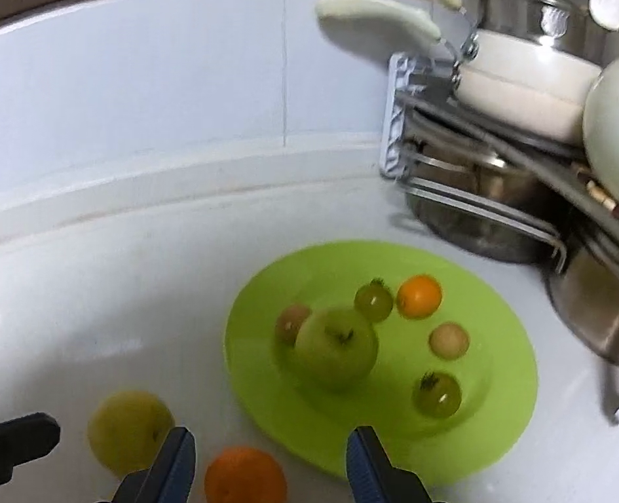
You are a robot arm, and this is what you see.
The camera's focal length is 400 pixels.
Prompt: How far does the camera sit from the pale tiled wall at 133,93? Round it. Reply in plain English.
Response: From where the picture was taken, the pale tiled wall at 133,93 is about 38 centimeters away.

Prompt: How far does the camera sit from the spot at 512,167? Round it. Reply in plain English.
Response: From where the picture was taken, the spot at 512,167 is about 32 centimeters away.

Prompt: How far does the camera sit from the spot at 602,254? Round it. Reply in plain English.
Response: From where the picture was taken, the spot at 602,254 is about 26 centimeters away.

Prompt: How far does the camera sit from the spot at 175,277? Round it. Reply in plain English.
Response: From where the picture was taken, the spot at 175,277 is about 34 centimeters away.

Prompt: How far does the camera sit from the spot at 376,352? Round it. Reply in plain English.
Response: From where the picture was taken, the spot at 376,352 is about 23 centimeters away.

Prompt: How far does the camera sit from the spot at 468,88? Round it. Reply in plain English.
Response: From where the picture was taken, the spot at 468,88 is about 35 centimeters away.

